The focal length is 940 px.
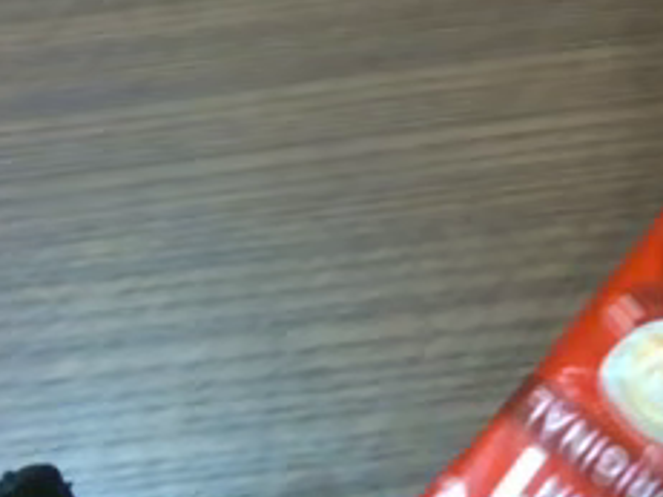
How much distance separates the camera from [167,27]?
190 mm

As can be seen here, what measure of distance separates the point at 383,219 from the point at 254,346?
0.029 metres

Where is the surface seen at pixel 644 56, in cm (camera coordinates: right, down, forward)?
(5.6, -3.5, 16.1)

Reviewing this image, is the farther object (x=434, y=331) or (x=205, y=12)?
(x=205, y=12)

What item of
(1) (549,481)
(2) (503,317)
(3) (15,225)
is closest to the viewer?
(1) (549,481)

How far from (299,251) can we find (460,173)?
3.0 centimetres

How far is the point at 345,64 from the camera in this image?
6.95 inches

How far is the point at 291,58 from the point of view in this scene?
0.591 ft

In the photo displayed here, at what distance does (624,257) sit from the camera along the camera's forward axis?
0.148 m

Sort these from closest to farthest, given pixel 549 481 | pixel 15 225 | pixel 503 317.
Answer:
pixel 549 481, pixel 503 317, pixel 15 225

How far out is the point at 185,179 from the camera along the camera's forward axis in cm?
17.5

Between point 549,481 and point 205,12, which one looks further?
point 205,12

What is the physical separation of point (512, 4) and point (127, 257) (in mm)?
82

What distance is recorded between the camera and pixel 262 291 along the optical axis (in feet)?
0.534

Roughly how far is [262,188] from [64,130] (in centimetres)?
4.0

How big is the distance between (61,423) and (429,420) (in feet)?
0.191

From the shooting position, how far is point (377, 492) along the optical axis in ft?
0.474

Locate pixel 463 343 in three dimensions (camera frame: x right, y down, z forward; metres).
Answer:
(0.021, 0.015, 0.150)

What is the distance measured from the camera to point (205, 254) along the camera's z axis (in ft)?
0.552

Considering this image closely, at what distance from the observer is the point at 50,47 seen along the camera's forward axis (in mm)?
194

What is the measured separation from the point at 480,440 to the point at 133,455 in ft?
0.184

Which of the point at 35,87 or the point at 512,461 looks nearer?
the point at 512,461

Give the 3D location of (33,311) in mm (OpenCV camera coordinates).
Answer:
(-48, 10, 172)
